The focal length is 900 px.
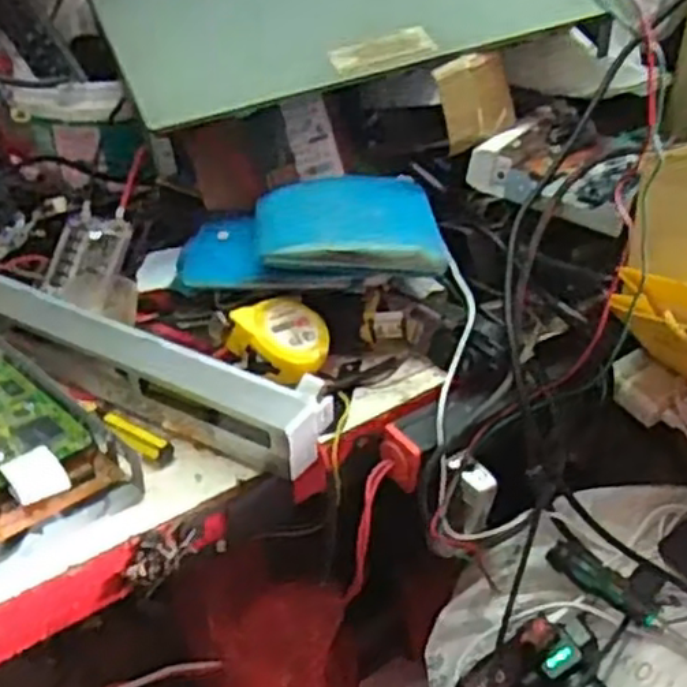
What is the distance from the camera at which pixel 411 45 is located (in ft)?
2.567

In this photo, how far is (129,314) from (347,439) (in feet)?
0.702

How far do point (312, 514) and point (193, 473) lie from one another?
0.096 metres

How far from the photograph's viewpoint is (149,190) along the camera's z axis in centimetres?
87.5

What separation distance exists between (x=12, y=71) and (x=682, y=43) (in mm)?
621

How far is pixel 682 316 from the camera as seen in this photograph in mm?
670

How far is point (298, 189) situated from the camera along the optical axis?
77.1 centimetres

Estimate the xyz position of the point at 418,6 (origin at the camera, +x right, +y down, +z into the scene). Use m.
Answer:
(0.077, -0.325, 0.928)

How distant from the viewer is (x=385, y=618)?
0.963 metres

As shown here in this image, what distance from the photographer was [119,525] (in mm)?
586

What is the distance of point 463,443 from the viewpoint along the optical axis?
2.266 feet

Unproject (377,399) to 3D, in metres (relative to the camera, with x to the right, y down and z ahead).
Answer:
(0.028, 0.045, 0.698)

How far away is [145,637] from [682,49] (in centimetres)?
75.0

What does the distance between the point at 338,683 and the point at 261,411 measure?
33.6 cm

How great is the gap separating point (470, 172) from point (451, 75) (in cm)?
7.8

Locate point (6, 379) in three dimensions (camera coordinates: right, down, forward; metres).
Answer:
(-0.239, 0.028, 0.666)

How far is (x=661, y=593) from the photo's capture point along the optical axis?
714 millimetres

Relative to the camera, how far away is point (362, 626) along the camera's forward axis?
0.973m
